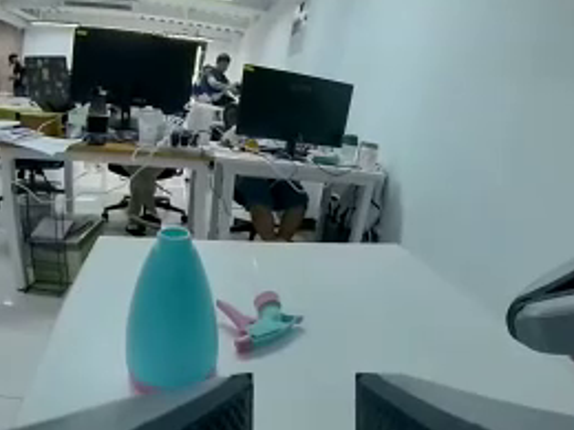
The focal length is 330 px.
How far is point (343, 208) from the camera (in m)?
1.985
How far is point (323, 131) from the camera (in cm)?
176.7
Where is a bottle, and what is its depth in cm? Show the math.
Position in the image: (171, 329)
Opposite edges: (131, 308), (213, 308)
Apparent size = 213 - 131 = 82 px
Actual size ~ 6.3 cm
Distance = focal length * actual size / apparent size = 330 * 6.3 / 82 = 25.4 cm
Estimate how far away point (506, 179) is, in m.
1.174
